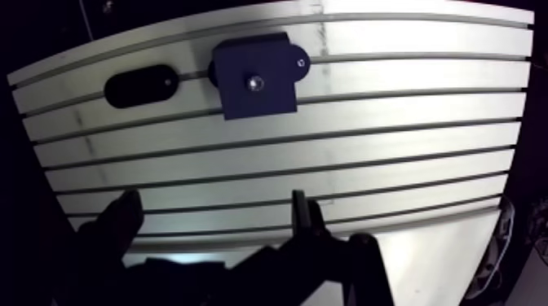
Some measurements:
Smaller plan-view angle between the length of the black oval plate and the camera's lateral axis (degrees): 5
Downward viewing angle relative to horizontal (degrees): 62
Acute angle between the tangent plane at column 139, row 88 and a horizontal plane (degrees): 6
